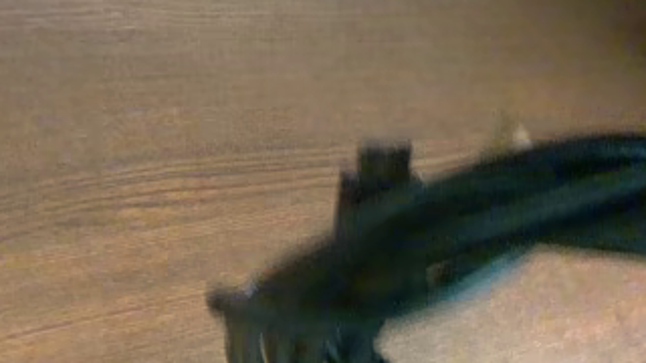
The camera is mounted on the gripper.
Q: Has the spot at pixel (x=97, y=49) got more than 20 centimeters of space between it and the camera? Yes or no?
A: yes
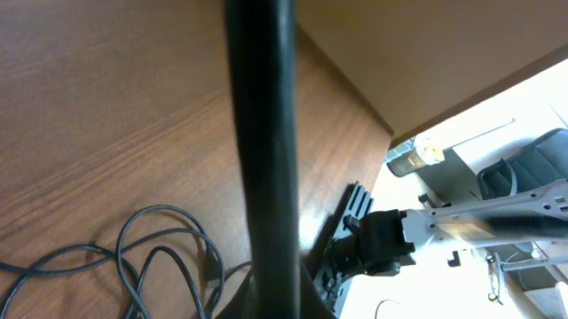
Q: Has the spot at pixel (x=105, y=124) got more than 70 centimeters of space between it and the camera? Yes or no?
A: no
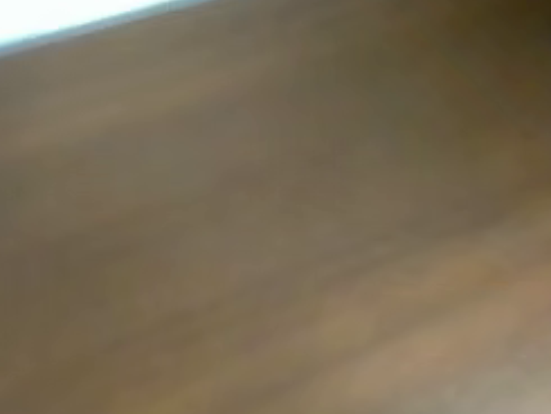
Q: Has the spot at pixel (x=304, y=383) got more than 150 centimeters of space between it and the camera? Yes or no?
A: no
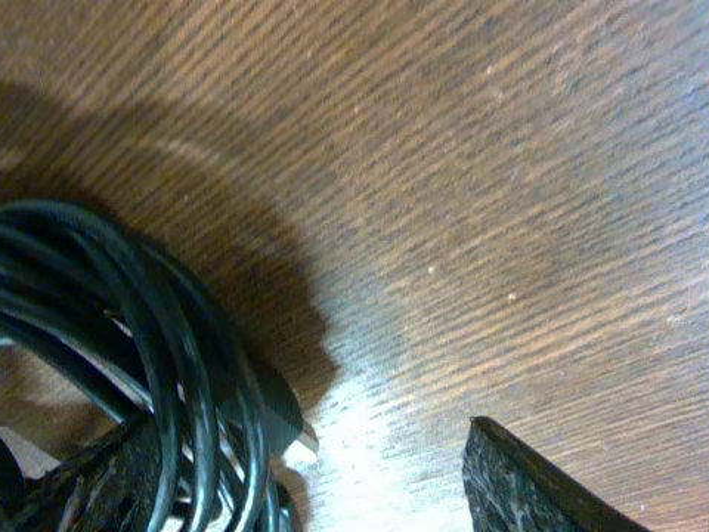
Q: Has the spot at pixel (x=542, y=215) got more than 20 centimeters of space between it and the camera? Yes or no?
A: no
